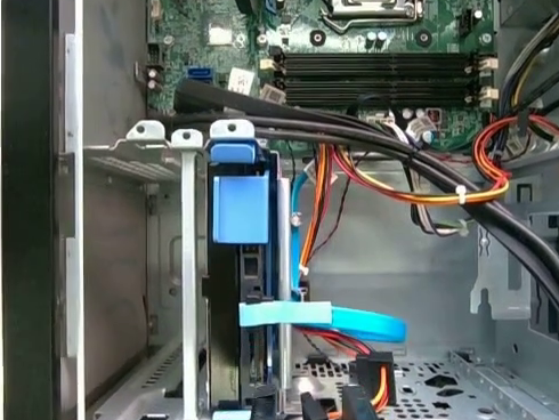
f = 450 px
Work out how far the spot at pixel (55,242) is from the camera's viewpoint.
163 mm
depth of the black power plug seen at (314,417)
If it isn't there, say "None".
154 mm
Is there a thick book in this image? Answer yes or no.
no
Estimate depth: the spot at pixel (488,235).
272 mm
